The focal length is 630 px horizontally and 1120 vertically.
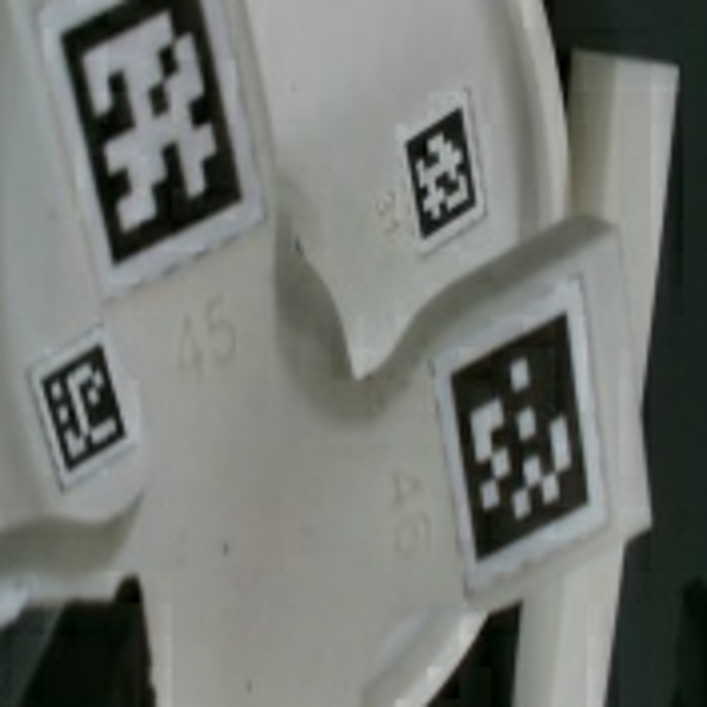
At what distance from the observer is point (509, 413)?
0.099 m

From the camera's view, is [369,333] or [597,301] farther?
[369,333]

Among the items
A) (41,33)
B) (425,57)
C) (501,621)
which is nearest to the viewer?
(41,33)

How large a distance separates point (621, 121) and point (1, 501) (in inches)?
7.96

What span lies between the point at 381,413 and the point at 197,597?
0.112ft

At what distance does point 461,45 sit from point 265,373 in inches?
5.03

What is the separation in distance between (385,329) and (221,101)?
13.1cm

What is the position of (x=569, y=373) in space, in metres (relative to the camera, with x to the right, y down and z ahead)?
(0.034, 0.002, 0.099)

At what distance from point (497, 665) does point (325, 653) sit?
161 millimetres

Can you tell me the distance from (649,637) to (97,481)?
0.696 ft

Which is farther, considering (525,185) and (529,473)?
(525,185)

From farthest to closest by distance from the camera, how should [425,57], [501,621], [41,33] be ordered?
[501,621] → [425,57] → [41,33]

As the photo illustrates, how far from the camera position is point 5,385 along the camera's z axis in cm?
20.1

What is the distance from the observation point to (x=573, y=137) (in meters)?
0.206

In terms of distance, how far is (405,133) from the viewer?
8.03 inches

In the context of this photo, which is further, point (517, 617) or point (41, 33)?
point (517, 617)

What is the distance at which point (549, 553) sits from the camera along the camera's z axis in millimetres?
103

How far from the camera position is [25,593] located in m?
0.100

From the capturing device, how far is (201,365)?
0.096 m

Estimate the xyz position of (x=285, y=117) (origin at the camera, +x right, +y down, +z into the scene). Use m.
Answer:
(-0.022, -0.042, 0.199)

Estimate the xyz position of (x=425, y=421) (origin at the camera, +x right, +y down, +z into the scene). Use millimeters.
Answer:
(11, 6, 99)

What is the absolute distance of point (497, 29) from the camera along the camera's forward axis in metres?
0.198

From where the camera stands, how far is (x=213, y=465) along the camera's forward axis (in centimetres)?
9.9
